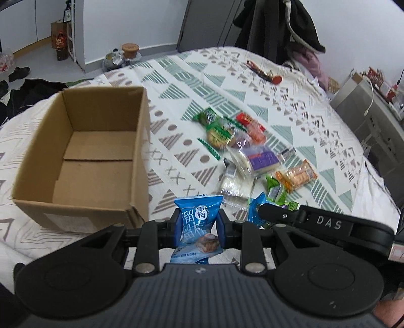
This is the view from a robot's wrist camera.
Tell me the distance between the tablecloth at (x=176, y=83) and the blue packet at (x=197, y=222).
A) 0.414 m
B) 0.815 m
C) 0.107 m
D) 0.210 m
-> A)
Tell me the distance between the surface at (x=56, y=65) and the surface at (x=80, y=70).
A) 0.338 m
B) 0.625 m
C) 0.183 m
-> A)
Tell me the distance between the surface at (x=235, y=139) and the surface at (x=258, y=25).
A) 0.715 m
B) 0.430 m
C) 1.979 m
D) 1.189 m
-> A)
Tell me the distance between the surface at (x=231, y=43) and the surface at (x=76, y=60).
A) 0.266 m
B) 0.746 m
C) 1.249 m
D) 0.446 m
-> C)
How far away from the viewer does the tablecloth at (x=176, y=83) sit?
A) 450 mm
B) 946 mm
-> A)
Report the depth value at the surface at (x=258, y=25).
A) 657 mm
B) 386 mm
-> A)
